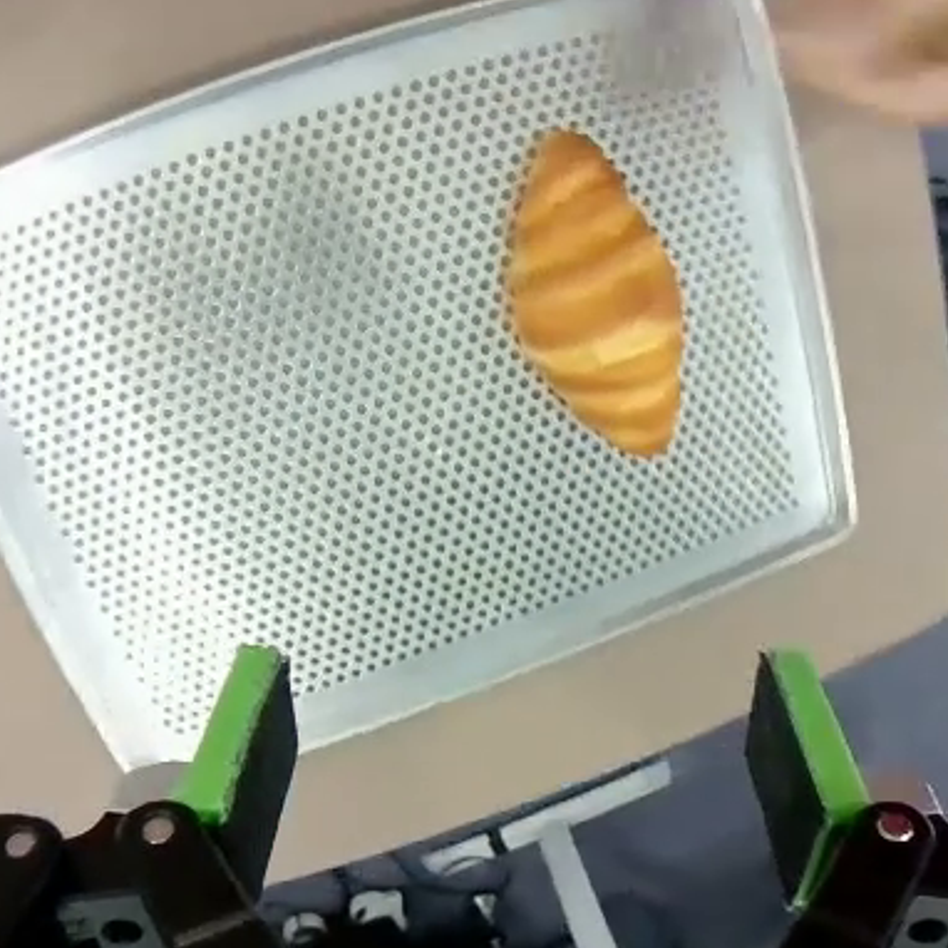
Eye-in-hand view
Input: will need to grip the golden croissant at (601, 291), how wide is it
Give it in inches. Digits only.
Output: 2.9
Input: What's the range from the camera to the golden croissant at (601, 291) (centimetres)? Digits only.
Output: 35.6
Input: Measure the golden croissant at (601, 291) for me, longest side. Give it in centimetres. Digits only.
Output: 12.5
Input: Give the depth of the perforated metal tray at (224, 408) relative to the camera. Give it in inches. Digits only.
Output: 14.9
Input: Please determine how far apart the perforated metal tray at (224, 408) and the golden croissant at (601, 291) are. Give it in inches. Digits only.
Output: 6.7
